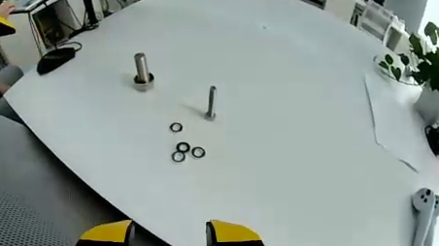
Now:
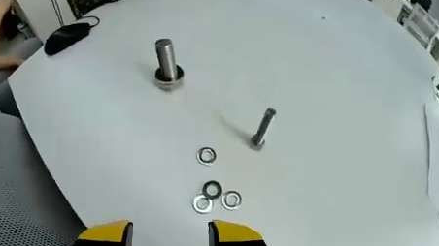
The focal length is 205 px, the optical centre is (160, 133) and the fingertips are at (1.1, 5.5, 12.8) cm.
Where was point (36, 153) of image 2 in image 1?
[42, 146]
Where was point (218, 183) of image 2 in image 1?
[186, 143]
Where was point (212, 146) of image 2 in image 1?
[179, 122]
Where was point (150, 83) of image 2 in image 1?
[128, 87]
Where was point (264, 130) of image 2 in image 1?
[212, 102]
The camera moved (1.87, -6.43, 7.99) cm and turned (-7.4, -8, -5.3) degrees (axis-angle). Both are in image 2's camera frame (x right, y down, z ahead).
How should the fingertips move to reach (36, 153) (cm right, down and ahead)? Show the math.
In image 1: (42, 146)
Lens distortion: significant, but it mostly cancels in the depth
Corrected for the turn = (42, 146) rotated by (7.4, 8, 5.3) degrees = (78, 110)
Disparity in y = 110 − 153 = -43 px
Pixels from centre = 110 − 133 = -23 px
Depth = (focal length × move down − pixels from centre × move ahead) ÷ disparity = (205 × (-6.43) − (-23) × 7.99) ÷ (-43) = (-1318.15 − (-183.77)) ÷ (-43) = -1134.38 ÷ (-43) = 26.4 cm
Right of the camera ≈ -18.6 cm
Down from the camera ≈ 3.1 cm
Offset = (right, down, depth) − fingertips = (-18.6, 3.1, 26.4) − (1.1, 5.5, 12.8) = (-19.7, -2.4, 13.6) cm
Is that point where the fingertips would close? no
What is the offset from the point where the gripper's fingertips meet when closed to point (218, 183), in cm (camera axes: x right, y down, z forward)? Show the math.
In image 1: (186, 143)
Lens distortion: small
Corrected for the turn = (186, 143) rotated by (7.4, 8, 5.3) degrees = (216, 120)
Disparity in y = 120 − 183 = -63 px
Pixels from centre = 120 − 133 = -13 px
Depth = (focal length × move down − pixels from centre × move ahead) ÷ disparity = (205 × (-6.43) − (-13) × 7.99) ÷ (-63) = (-1318.15 − (-103.87)) ÷ (-63) = -1214.28 ÷ (-63) = 19.3 cm
Right of the camera ≈ 5.7 cm
Down from the camera ≈ 5.0 cm
Offset = (right, down, depth) − fingertips = (5.7, 5.0, 19.3) − (1.1, 5.5, 12.8) = (4.6, -0.5, 6.5) cm
Is that point where the fingertips would close? no
